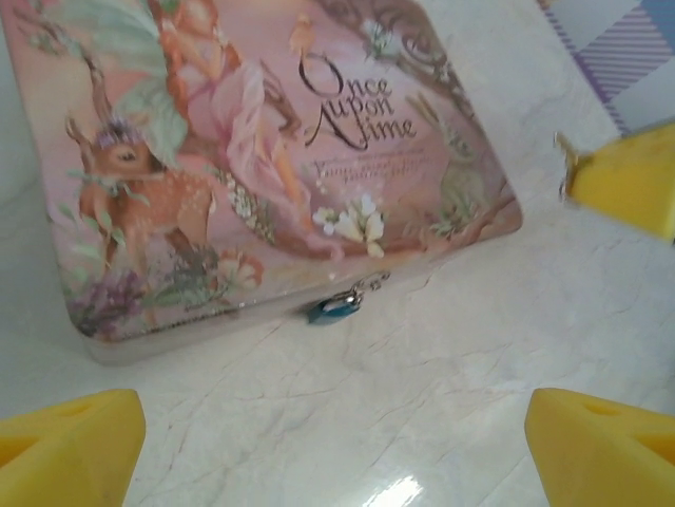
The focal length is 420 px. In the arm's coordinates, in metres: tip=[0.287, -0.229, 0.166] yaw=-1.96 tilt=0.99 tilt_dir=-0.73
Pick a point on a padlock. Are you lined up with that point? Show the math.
Padlock: pixel (334, 306)
Going straight down, the gripper lands at: (205, 436)
Gap right in the image: about 0.051 m
Gap up in the image: about 0.063 m
Image right, in the arm's axes = (cos(yaw), sin(yaw)) = (cos(-1.96), sin(-1.96)) = (-0.379, -0.925)
Image up, in the arm's axes = (-sin(yaw), cos(yaw)) = (0.925, -0.379)
Move = gap right * image right + gap up * image up = 0.051 * (-0.379, -0.925) + 0.063 * (0.925, -0.379) = (0.039, -0.071) m
Target = tip + move = (0.287, -0.229) + (0.039, -0.071) = (0.326, -0.300) m
Distance to move = sqrt(0.039^2 + (-0.071)^2) = 0.081 m
Lined up (within 0.02 m)? 0.081 >= 0.02, so no
